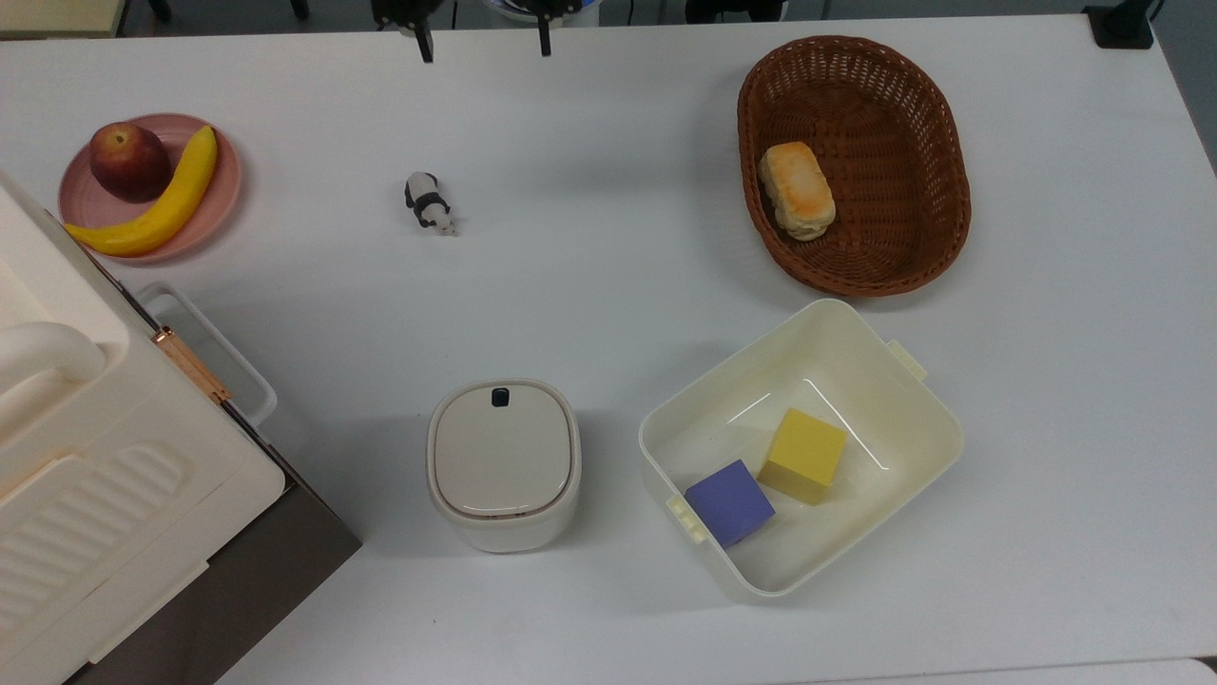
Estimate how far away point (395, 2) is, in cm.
62.6
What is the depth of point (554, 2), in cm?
62.5
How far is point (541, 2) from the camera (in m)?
0.62
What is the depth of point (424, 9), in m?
0.61
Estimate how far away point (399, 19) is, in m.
0.63
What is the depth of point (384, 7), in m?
0.61
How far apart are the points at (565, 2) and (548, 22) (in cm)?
2.3
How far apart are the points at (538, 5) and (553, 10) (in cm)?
1.6
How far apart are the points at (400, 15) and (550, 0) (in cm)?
11.1
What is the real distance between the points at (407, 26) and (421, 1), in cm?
3.2
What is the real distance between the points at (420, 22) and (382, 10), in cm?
2.8
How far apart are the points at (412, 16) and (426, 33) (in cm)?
3.4
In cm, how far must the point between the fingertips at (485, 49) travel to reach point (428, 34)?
4.5
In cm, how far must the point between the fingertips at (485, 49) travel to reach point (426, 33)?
4.7
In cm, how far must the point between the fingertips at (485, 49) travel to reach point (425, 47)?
4.8
